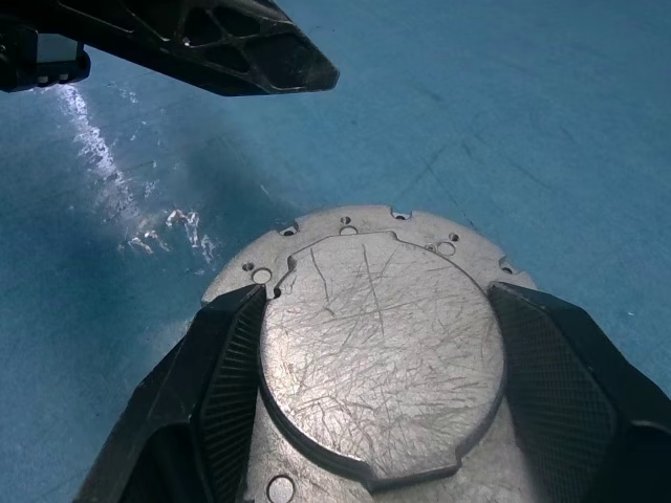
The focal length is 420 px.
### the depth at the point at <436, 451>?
About 77 mm

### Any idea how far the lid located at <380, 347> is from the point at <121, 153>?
About 158 mm

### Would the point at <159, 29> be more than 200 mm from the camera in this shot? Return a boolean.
False

